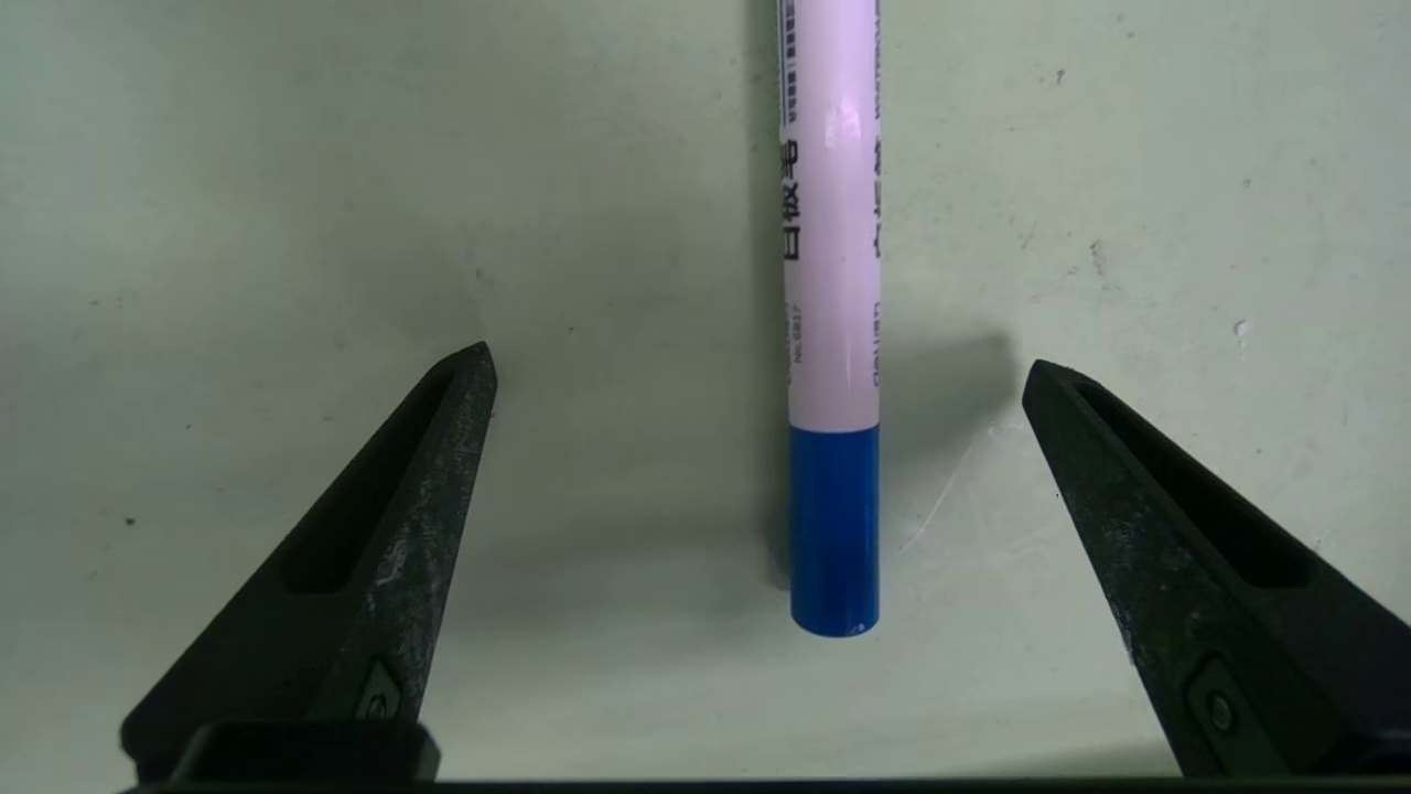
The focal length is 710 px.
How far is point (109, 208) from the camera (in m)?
0.113
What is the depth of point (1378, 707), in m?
0.062
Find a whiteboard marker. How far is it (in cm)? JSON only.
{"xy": [840, 527], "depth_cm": 12.0}
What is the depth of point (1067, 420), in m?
0.107
